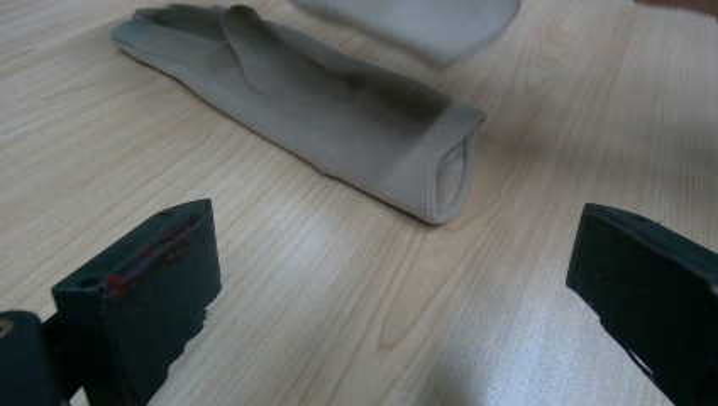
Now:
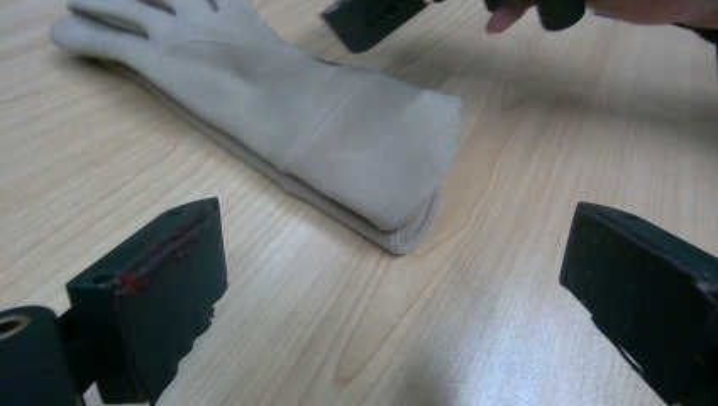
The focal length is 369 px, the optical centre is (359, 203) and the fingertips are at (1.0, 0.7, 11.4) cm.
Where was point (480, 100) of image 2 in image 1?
[503, 82]
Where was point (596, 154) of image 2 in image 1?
[624, 131]
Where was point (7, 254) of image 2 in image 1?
[62, 235]
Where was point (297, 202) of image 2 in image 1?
[332, 181]
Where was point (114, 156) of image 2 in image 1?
[153, 144]
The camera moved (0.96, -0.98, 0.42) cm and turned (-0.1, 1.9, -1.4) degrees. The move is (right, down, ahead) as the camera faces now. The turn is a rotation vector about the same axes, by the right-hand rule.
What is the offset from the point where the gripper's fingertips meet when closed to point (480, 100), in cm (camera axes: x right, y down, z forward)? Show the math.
Match in image 1: (503, 82)
Lens distortion: small
Without the rotation = (503, 82) rotated by (0.1, -1.9, 1.4) degrees = (492, 86)
Shift in y = 86 - 100 = -14 px
Pixels from centre = 86 - 203 = -117 px
Depth = (focal length * move down - pixels from centre * move ahead) / shift = (369 * (-0.98) - (-117) * 0.42) / (-14) = (-361.62 - (-49.14)) / (-14) = -312.48 / (-14) = 22.3 cm
Right of the camera = (x - centre x) * depth / focal length = (480 - 359) * 22.3 / 369 = 7.3 cm
Down from the camera = (y - centre y) * depth / focal length = (100 - 203) * 22.3 / 369 = -6.2 cm
Offset = (right, down, depth) - fingertips = (7.3, -6.2, 22.3) - (1.0, 0.7, 11.4) = (6.3, -6.9, 10.9) cm
Would closing now pinch that exact spot? no
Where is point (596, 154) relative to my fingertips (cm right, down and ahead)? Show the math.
Match in image 1: (624, 131)
Lens distortion: small
Without the rotation = (624, 131) rotated by (0.1, -1.9, 1.4) degrees = (608, 138)
Shift in y = 138 - 154 = -16 px
Pixels from centre = 138 - 203 = -65 px
Depth = (focal length * move down - pixels from centre * move ahead) / shift = (369 * (-0.98) - (-65) * 0.42) / (-16) = (-361.62 - (-27.3)) / (-16) = -334.32 / (-16) = 20.9 cm
Right of the camera: about 13.6 cm
Down from the camera: about -2.8 cm
Offset = (right, down, depth) - fingertips = (13.6, -2.8, 20.9) - (1.0, 0.7, 11.4) = (12.6, -3.5, 9.5) cm
Would closing now pinch that exact spot? no
